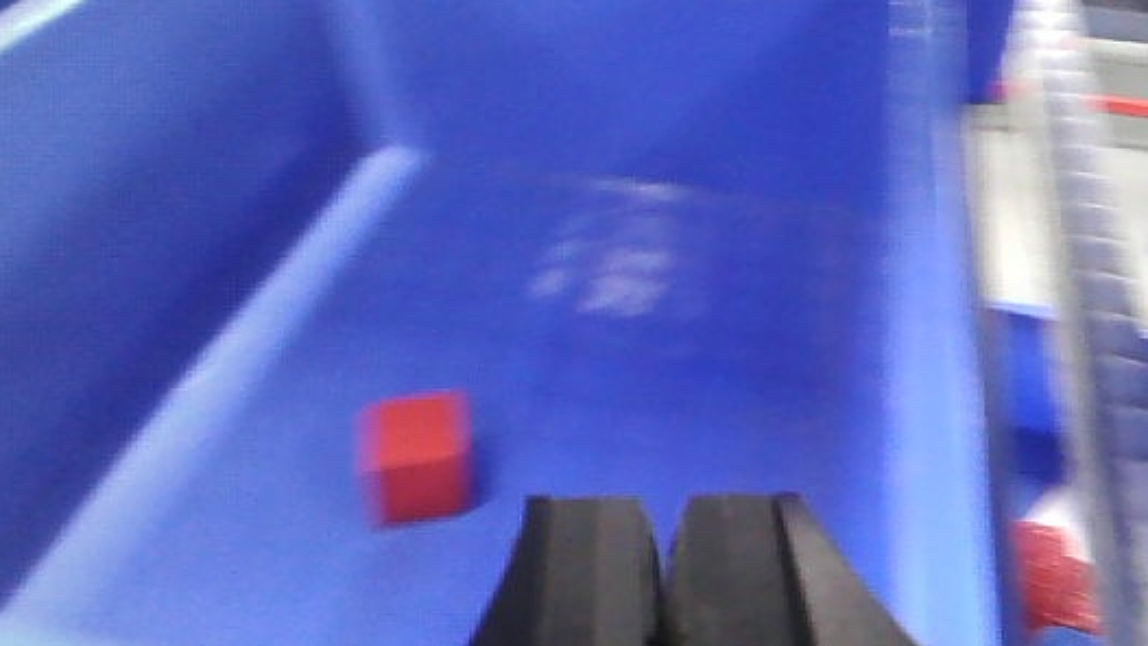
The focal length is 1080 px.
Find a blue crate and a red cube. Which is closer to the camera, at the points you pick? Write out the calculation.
Blue crate: pixel (223, 225), depth ≈ 53.3 cm
Red cube: pixel (415, 455), depth ≈ 41.1 cm
Comparison: 41.1 < 53.3
Closer: red cube
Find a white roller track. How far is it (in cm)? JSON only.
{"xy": [1094, 291], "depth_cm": 59.3}
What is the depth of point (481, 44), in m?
0.610
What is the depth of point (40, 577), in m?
0.401
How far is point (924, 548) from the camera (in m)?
0.220
